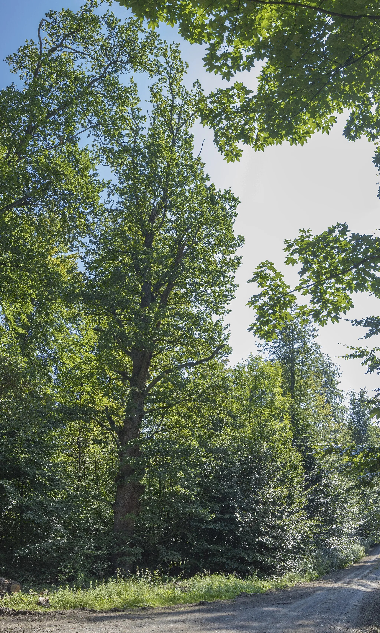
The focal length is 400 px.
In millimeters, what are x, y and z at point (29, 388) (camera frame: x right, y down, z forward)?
(-4389, 1962, 10930)

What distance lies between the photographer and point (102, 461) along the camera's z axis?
759 inches

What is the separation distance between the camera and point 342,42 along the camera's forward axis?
5312 millimetres

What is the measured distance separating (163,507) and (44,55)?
16.8m

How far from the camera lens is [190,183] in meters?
16.2

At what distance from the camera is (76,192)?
13.8 m

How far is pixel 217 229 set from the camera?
16.4 meters

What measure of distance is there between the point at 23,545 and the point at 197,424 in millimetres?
6913

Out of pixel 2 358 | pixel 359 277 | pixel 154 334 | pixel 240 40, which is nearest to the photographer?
pixel 240 40

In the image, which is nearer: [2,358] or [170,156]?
[2,358]

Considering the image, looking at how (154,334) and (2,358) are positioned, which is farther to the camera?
(154,334)

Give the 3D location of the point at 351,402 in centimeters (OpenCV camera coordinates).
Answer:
(2016, 1076, 4975)

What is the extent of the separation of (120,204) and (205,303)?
513cm

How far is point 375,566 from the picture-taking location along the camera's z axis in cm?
2050

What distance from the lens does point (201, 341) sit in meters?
15.5

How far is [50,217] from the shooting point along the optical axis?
1389 centimetres

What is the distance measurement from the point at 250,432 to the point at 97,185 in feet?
40.9

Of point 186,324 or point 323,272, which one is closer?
point 323,272

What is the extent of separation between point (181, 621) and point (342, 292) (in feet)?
20.7

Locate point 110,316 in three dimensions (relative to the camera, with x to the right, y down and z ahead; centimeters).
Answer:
(-299, -1, 1495)

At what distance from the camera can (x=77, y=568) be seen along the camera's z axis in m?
12.1

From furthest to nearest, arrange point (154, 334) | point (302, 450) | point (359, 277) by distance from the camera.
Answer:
point (302, 450)
point (154, 334)
point (359, 277)

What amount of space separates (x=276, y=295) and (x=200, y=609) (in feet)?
22.0
